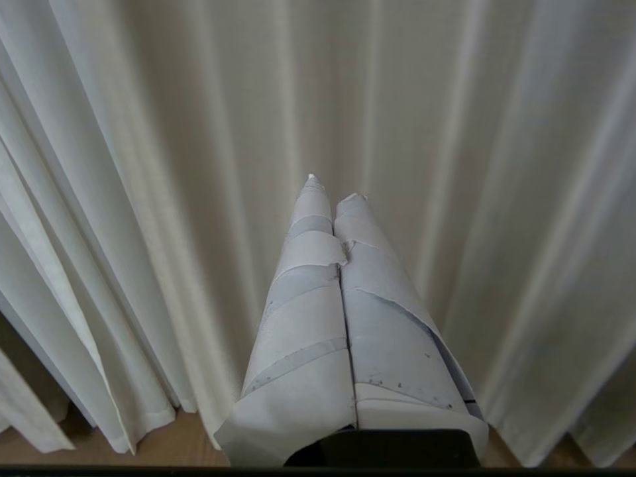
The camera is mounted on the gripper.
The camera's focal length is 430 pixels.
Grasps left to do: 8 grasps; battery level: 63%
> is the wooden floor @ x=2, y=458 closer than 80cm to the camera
no
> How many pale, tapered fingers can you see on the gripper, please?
Two fingers
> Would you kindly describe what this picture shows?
Two pale, wrapped gripper fingers point towards long, light-coloured curtains, with a bit of brown wooden floor visible below.
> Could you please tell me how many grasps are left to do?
There are 8 grasps left to do.
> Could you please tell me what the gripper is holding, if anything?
Nothing that can be seen
